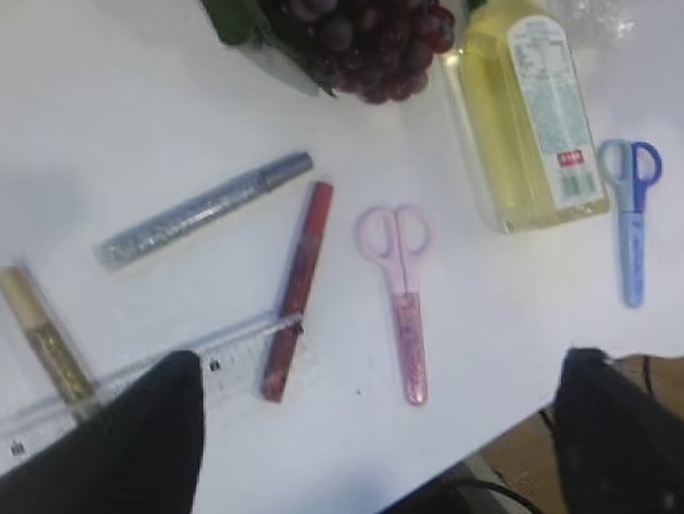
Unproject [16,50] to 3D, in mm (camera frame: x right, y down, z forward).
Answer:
(-175, -111, 355)

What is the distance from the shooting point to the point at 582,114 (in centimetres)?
39.4

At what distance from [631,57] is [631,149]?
0.08m

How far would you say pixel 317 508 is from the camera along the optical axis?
0.39 meters

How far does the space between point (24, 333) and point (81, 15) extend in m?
0.18

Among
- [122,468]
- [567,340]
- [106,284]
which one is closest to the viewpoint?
[122,468]

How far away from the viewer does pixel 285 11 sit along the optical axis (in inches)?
13.87

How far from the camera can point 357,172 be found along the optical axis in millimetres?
411

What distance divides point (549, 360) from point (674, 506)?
38.3 cm

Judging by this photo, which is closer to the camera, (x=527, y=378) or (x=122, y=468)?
(x=122, y=468)

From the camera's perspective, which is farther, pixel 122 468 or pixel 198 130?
pixel 198 130

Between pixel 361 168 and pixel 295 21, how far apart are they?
0.331ft

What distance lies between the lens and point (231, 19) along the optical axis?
0.37 metres

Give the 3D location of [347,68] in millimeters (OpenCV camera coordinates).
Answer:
(3, -110, 372)

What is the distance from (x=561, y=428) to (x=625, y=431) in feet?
0.08

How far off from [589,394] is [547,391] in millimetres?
361

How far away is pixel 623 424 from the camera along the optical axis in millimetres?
92

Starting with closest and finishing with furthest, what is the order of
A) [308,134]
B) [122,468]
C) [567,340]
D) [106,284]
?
[122,468]
[106,284]
[308,134]
[567,340]

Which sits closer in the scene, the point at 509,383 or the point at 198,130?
the point at 198,130

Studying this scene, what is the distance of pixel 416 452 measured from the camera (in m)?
0.41

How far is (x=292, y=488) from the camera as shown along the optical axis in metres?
0.39

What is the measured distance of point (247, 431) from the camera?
0.38m

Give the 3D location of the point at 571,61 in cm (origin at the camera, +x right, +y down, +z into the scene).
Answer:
(14.3, -12.2, 39.5)
